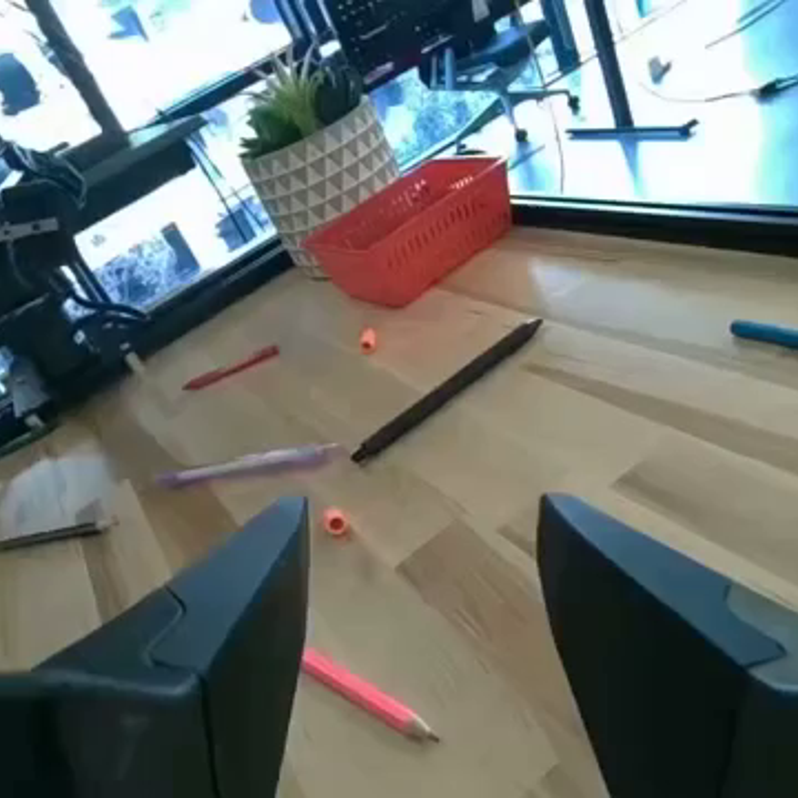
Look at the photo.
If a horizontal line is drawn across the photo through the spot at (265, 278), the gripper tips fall below it.
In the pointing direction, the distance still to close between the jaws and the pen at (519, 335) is 12.7 in.
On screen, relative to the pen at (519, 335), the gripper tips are lower.
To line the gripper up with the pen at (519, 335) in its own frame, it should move 3.2 in right and 2.4 in down.
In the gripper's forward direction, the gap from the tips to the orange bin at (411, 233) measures 17.5 in.
